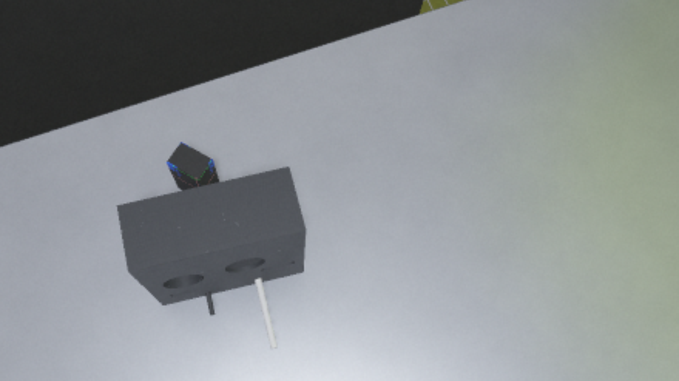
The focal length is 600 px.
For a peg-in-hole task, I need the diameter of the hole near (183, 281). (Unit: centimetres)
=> 3 centimeters
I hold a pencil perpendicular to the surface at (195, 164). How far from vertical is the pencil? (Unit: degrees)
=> 1°
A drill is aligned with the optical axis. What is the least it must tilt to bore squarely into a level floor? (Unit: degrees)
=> 23°
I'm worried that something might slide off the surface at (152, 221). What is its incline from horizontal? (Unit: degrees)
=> 0°
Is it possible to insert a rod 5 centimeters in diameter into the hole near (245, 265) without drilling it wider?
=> Nope
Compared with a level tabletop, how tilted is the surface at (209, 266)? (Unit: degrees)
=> 90°
